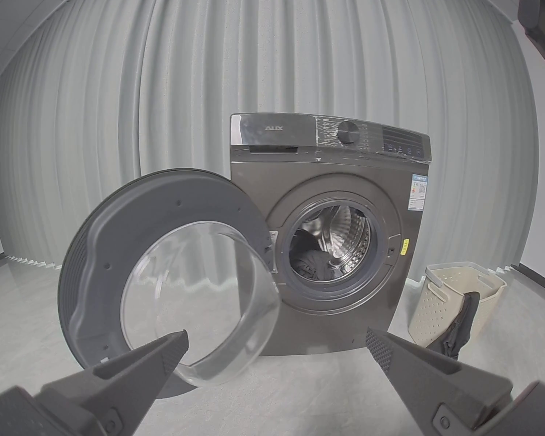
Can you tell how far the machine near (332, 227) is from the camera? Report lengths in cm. 81.7 cm
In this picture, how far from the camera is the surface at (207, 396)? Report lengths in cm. 46.3 cm
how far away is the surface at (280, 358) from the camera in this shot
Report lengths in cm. 64.1 cm
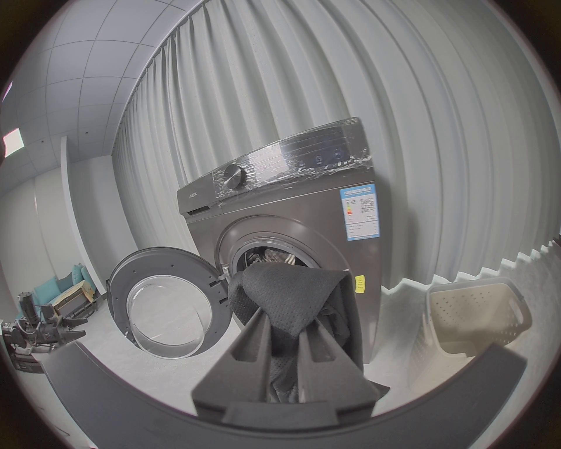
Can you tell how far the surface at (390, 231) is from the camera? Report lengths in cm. 69.1 cm
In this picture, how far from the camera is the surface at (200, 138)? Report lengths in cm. 98.5 cm
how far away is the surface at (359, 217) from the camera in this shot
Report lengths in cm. 28.6 cm
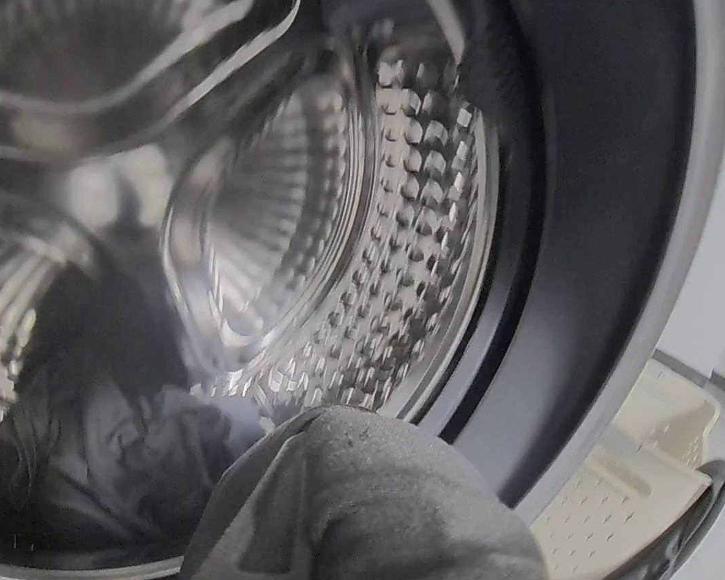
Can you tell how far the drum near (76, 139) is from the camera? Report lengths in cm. 19.5 cm
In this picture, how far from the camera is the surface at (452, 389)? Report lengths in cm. 18.1 cm
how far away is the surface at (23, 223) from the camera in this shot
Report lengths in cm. 20.3 cm
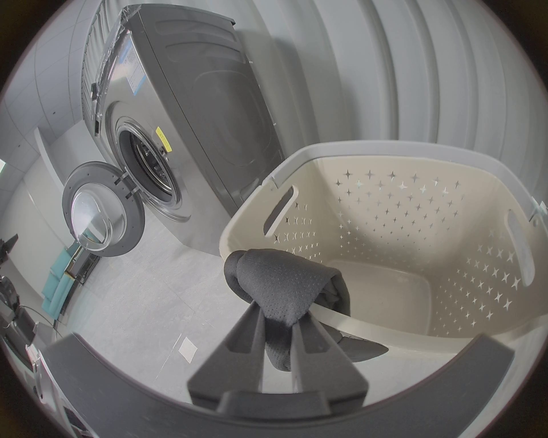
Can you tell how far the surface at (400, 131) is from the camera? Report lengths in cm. 41.8 cm
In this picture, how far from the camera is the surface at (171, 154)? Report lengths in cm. 26.4 cm
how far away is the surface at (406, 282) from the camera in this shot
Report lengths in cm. 30.7 cm
